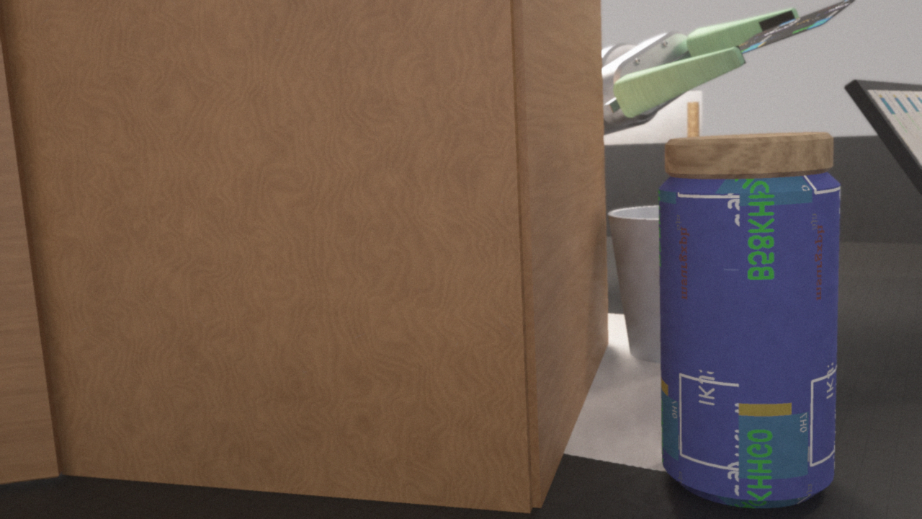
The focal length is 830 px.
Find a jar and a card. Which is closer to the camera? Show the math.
Jar: pixel (749, 316), depth ≈ 31.0 cm
Card: pixel (794, 27), depth ≈ 56.1 cm
Depths: 31.0 < 56.1
Answer: jar
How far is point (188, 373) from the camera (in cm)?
36.7
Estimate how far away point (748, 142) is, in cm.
30.3
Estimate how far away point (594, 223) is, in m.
0.508
